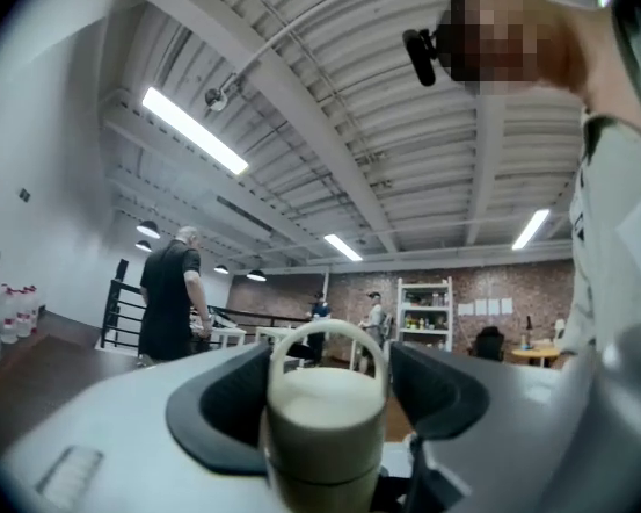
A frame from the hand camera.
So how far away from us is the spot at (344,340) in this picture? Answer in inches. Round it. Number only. 158
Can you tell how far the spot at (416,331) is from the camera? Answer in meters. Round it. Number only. 2.75
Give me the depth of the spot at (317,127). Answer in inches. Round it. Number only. 55
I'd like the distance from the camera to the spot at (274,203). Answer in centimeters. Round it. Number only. 321
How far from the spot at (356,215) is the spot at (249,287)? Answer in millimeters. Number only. 4643
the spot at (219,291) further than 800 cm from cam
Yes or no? no
